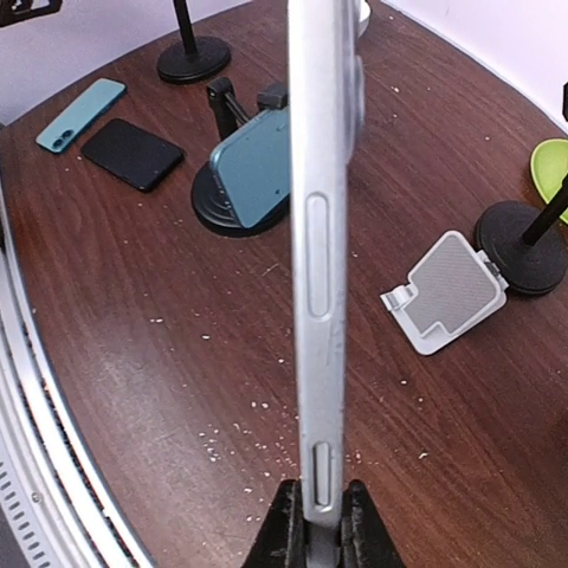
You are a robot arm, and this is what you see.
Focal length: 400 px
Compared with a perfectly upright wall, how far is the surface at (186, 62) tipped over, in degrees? 85°
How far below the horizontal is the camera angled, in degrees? 66°
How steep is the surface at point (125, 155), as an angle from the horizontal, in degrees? 0°
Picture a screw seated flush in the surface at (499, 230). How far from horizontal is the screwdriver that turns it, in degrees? 86°
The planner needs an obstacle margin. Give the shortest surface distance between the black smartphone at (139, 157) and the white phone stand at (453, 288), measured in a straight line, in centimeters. 27.4 cm
